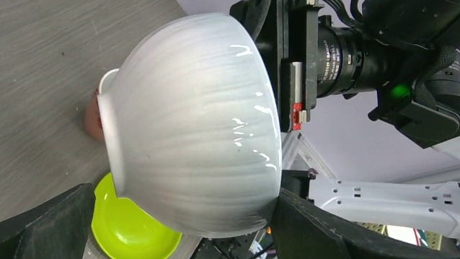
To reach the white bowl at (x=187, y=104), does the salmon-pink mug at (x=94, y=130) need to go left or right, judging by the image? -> right
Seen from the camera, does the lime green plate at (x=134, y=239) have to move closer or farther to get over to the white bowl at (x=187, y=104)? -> closer
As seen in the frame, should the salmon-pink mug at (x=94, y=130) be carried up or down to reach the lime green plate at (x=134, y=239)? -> down
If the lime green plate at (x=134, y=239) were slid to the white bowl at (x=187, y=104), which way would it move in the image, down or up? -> up
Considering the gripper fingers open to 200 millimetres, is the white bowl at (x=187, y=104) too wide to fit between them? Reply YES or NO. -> NO
